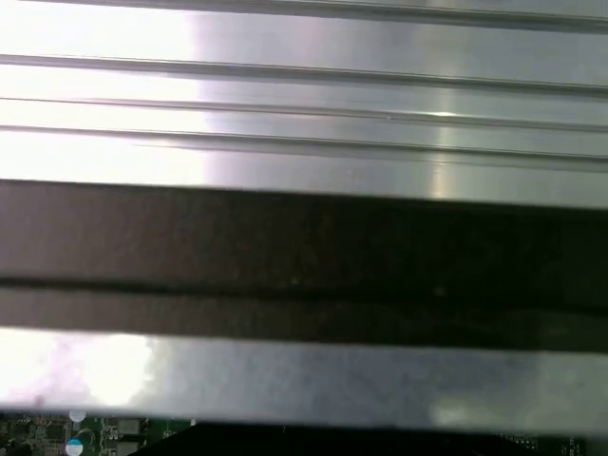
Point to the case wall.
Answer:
(304,257)

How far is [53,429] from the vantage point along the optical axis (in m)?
0.174

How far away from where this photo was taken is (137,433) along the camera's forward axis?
16.8cm

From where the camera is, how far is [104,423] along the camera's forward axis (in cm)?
17.3

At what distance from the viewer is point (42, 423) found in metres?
0.174
